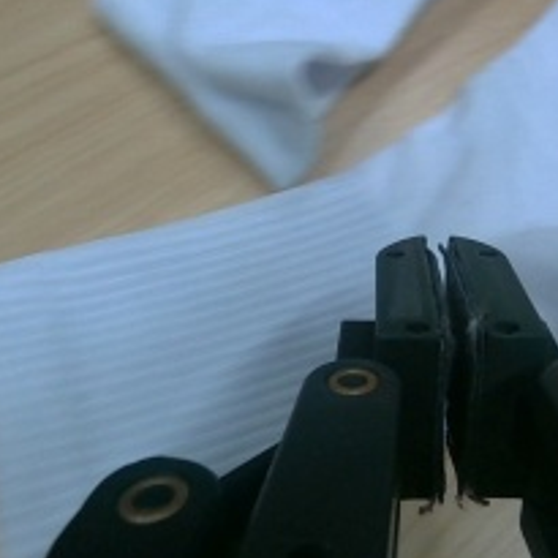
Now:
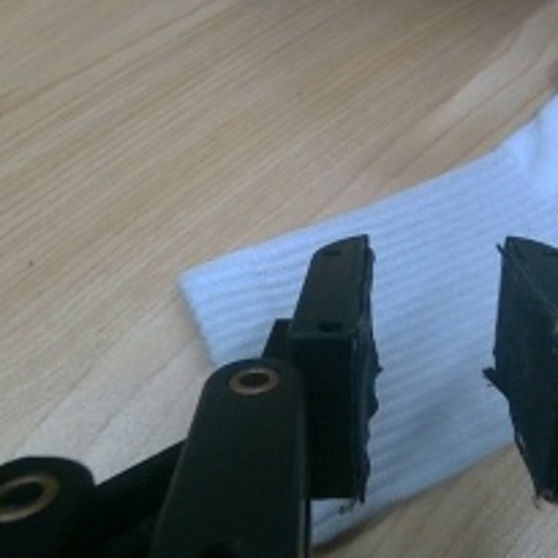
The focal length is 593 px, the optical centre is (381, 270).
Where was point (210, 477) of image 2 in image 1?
on the gripper
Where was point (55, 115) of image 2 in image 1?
out of view
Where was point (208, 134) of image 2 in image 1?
[125, 169]
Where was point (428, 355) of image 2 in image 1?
hidden
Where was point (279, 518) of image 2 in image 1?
on the gripper
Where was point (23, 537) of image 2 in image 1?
on the gripper
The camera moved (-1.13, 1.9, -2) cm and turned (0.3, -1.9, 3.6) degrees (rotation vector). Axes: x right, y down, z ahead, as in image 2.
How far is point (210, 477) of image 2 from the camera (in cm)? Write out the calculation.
Match in image 1: it moves with the camera, so can't triangulate
Depth by eye ≈ 5.7 cm
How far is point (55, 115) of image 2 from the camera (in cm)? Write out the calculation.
Match in image 1: out of view, so can't triangulate
Depth by eye ≈ 18.1 cm
